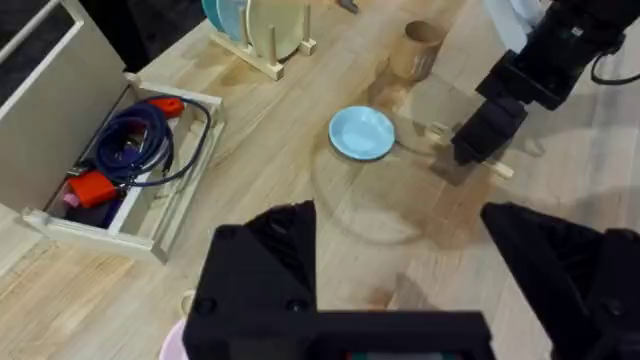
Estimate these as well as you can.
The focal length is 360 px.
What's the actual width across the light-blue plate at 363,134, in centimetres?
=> 8.0 centimetres
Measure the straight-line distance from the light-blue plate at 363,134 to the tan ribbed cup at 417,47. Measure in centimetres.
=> 13.0 centimetres
